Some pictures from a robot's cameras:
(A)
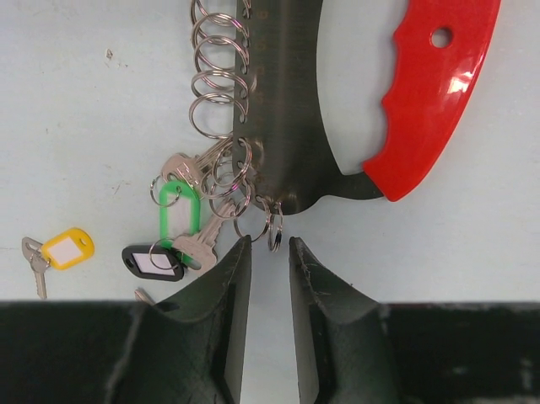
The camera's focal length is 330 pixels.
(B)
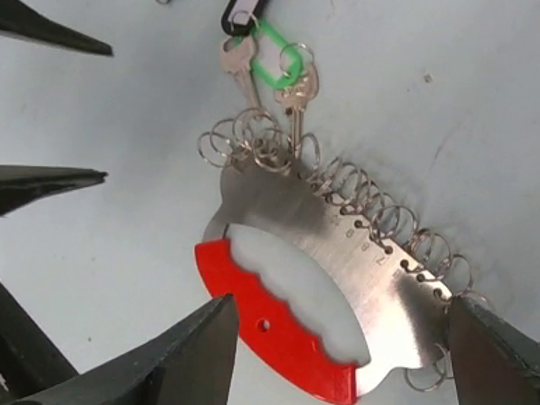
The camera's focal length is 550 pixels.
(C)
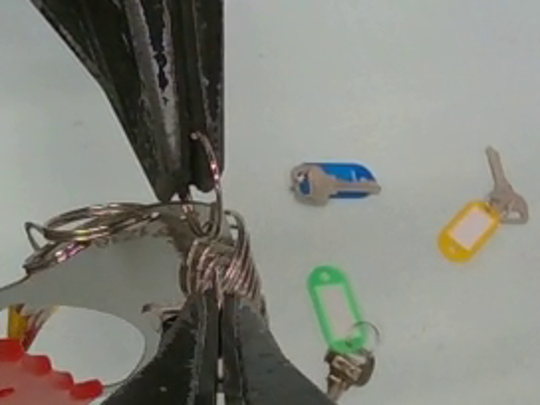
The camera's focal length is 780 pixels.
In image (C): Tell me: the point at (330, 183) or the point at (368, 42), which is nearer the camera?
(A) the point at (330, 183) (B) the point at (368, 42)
(A) the point at (330, 183)
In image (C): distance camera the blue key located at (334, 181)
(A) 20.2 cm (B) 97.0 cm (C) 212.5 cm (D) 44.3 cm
(D) 44.3 cm
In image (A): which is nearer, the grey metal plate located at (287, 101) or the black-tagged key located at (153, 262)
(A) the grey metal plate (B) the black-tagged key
(A) the grey metal plate
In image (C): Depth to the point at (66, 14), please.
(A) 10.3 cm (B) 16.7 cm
(B) 16.7 cm
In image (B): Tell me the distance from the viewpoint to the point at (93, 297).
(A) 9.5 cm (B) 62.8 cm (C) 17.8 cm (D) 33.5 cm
(D) 33.5 cm
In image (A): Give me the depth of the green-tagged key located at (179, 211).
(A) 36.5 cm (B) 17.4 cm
(B) 17.4 cm
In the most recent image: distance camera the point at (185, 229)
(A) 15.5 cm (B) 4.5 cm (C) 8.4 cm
(A) 15.5 cm
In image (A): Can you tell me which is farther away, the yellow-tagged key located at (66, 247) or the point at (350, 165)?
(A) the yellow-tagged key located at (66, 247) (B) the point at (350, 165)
(A) the yellow-tagged key located at (66, 247)
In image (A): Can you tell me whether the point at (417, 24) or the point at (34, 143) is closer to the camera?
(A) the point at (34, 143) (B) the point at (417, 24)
(B) the point at (417, 24)
